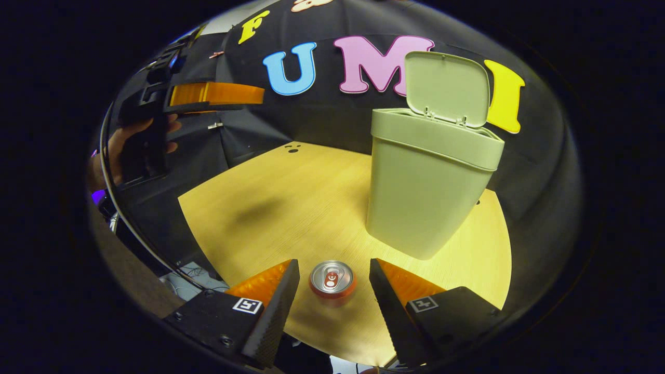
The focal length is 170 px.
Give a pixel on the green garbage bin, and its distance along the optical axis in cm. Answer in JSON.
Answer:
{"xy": [423, 182], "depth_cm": 22.3}

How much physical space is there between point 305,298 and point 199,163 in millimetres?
1027

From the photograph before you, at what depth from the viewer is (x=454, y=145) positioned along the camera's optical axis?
161 mm

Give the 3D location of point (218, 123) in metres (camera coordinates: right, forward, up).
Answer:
(-0.681, 0.730, 0.462)

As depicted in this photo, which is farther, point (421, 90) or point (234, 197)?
point (234, 197)

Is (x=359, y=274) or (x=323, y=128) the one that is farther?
(x=323, y=128)

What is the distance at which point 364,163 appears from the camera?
67.3cm

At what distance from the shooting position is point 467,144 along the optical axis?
0.15 meters

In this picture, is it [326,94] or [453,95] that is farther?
[326,94]

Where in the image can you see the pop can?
(333, 279)

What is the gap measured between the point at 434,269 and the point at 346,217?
0.857 feet

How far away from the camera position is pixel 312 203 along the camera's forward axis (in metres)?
0.47

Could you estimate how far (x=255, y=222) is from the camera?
0.40 m

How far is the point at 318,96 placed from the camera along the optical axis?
0.60 metres

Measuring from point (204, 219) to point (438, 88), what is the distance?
74.0 centimetres

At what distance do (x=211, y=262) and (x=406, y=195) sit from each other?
0.44 meters

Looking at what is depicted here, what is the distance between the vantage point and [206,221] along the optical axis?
0.39m

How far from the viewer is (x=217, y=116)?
0.70 meters

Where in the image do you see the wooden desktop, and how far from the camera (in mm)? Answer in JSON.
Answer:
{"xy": [291, 198], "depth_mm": 491}

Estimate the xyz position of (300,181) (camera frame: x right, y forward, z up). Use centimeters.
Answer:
(-11.5, 57.3, 4.3)
